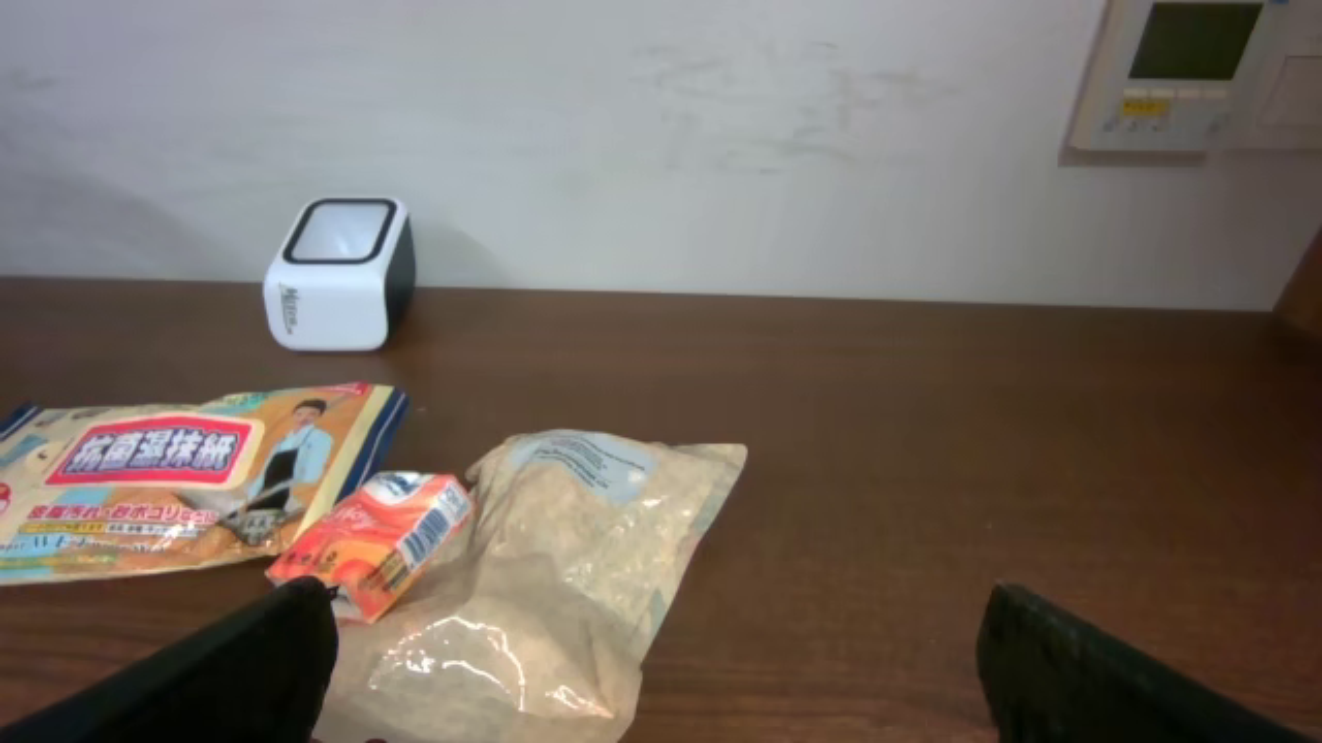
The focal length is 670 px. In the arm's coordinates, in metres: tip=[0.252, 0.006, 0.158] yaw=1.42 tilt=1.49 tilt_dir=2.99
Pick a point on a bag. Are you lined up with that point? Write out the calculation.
Bag: at (149, 488)
Spot straight below the gripper: below the image
Offset right in the image ~ -0.248 m
Offset up in the image ~ 0.188 m
Image right, in the arm's axes = (cos(yaw), sin(yaw)) = (cos(1.42), sin(1.42)) = (0.150, 0.989)
Image up, in the arm's axes = (-sin(yaw), cos(yaw)) = (-0.989, 0.150)
Move = offset right * image right + offset up * image up = -0.248 * (0.150, 0.989) + 0.188 * (-0.989, 0.150) = (-0.223, -0.217) m
Goal = tip + move = (0.252, 0.006) + (-0.223, -0.217) = (0.029, -0.211) m
Distance to move = sqrt((-0.223)**2 + (-0.217)**2) = 0.311 m
Lined up (within 0.02 m)? 0.311 >= 0.02, so no
